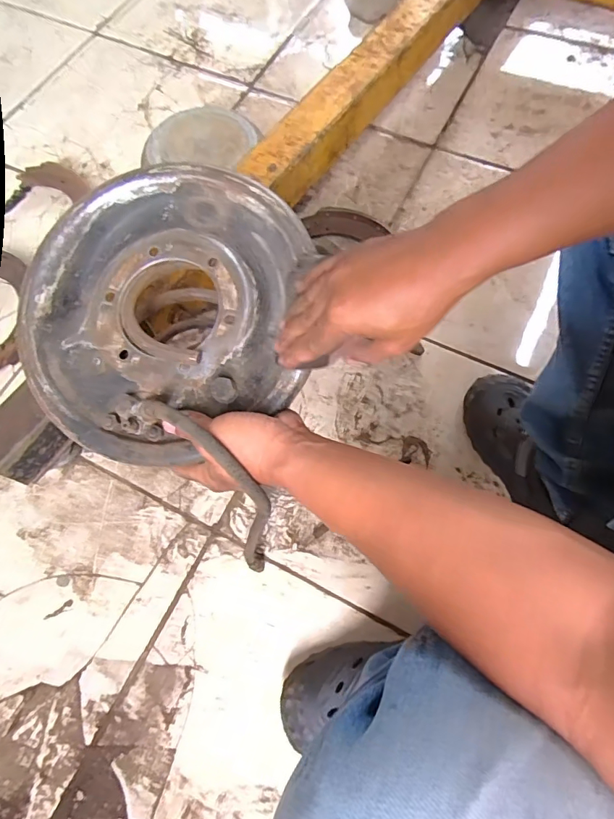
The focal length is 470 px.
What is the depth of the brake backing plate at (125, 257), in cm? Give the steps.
Opposite edges: (164, 166), (164, 466)
Physical span ≈ 25.9 cm
Span in pixels = 466 − 166 = 300 px
Distance from the camera = focal length × physical span ÷ span in pixels = 470 × 25.9 ÷ 300 = 40.6 cm
